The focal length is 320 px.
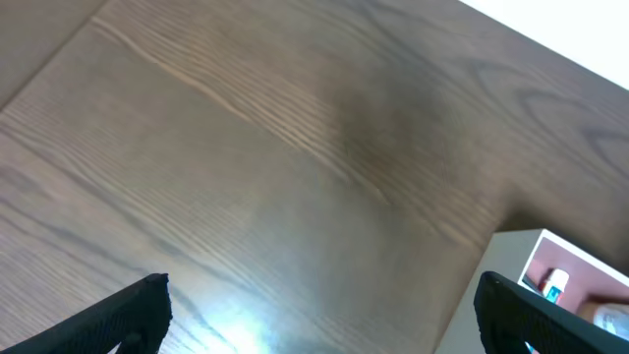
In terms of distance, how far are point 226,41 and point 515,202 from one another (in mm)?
469

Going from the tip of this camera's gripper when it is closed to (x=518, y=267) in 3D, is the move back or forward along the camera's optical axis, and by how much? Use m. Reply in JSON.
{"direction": "forward", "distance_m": 0.237}

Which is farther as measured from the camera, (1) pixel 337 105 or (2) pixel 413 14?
(2) pixel 413 14

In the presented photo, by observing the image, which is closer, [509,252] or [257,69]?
[509,252]

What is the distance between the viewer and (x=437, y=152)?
0.446 meters

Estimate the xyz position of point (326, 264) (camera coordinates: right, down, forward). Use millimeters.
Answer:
(13, 110, 405)

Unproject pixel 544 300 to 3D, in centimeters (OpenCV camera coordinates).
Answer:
(5.3, 2.8, 7.3)

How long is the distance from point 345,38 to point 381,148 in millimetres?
179

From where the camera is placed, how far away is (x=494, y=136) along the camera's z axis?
45.6cm

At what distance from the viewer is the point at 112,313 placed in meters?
0.070

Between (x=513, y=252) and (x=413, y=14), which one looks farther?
(x=413, y=14)

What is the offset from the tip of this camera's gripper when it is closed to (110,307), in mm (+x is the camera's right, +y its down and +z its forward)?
(-45, -5, -25)

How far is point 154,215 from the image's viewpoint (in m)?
0.407

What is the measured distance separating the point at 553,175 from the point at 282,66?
417 mm

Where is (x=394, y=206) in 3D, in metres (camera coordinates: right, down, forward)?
(0.104, 0.039, 0.426)

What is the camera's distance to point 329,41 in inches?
18.74

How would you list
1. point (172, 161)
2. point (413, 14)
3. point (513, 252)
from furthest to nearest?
1. point (413, 14)
2. point (172, 161)
3. point (513, 252)

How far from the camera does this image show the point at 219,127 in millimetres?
438

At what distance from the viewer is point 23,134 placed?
1.382ft

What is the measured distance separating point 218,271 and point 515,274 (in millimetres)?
336

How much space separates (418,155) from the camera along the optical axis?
0.443 meters

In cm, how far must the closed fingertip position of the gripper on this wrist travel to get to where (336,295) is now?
32.4

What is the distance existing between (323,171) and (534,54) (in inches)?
14.98

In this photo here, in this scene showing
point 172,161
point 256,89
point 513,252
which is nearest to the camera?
point 513,252

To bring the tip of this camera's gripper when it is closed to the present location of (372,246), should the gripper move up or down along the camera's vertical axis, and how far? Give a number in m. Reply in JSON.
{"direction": "down", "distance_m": 0.055}

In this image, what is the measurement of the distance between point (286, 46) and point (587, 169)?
1.540ft

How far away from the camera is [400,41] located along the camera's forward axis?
0.482 metres
